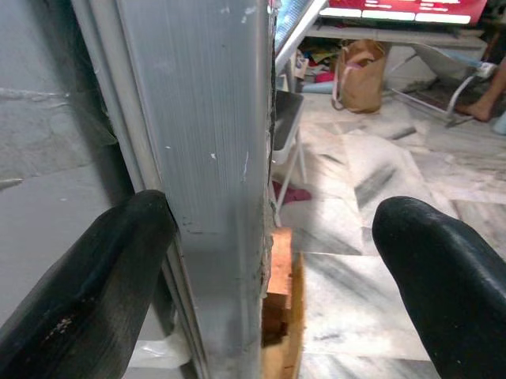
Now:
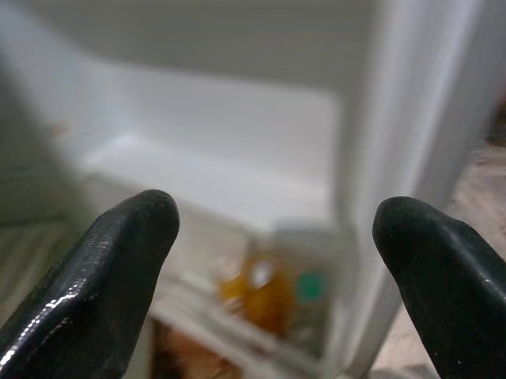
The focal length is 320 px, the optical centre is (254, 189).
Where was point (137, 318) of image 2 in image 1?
on the gripper
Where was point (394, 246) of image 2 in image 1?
on the gripper
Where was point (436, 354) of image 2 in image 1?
on the gripper
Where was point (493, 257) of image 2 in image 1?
on the gripper
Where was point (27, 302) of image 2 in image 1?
on the gripper
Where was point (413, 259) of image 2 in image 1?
on the gripper
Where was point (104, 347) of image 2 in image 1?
on the gripper
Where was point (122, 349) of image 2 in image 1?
on the gripper
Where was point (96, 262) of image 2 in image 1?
on the gripper
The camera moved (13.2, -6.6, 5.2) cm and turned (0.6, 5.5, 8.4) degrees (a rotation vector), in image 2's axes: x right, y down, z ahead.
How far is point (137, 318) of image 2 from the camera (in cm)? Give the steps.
Match in image 1: it moves with the camera, so can't triangulate
Estimated depth ≈ 7.6 cm
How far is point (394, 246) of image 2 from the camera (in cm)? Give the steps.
Match in image 1: it moves with the camera, so can't triangulate
Estimated depth ≈ 9.0 cm
